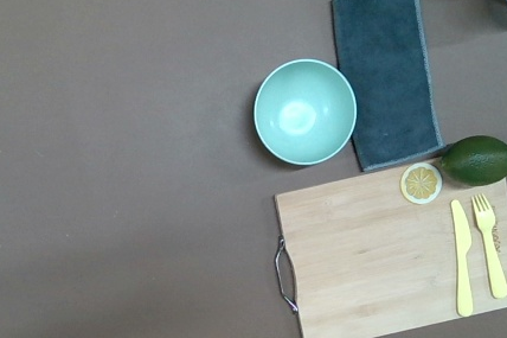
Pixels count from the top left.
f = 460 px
Q: What's the blue bowl's width, in millimeters?
A: 132 millimeters
Q: Need depth of the wooden cutting board from the camera. Answer in millimeters.
A: 656 millimeters
